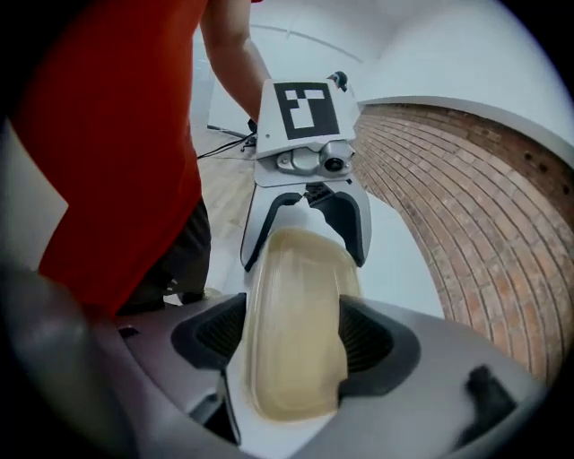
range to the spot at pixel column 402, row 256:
324 millimetres
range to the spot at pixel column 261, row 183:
126 millimetres
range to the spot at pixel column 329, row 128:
99 millimetres
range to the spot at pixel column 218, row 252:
896 millimetres
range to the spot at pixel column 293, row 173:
127 millimetres
